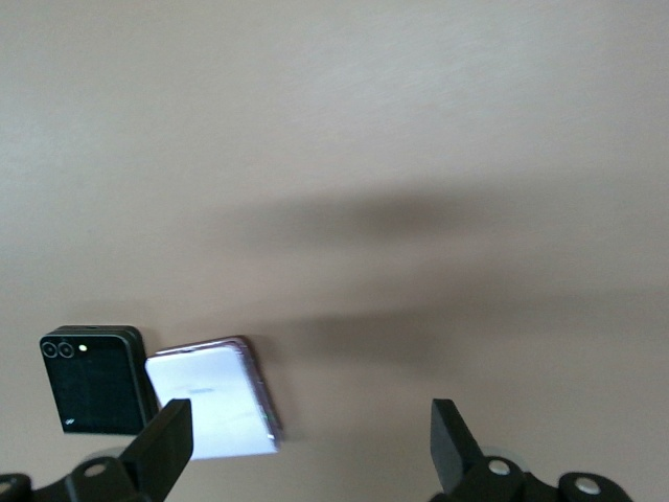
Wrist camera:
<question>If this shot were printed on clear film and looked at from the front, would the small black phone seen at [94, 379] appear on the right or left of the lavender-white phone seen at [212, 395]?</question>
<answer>left</answer>
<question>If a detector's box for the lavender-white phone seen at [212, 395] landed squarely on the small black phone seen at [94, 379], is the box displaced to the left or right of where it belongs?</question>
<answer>left</answer>
